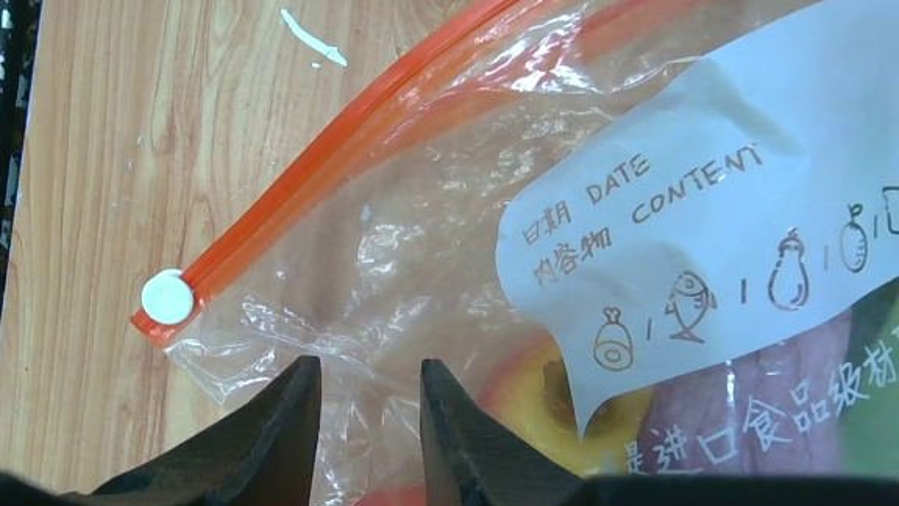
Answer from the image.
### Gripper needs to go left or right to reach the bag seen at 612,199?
right

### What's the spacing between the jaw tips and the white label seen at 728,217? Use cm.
approx. 8.5 centimeters

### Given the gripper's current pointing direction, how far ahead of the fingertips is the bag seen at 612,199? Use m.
approx. 0.007 meters

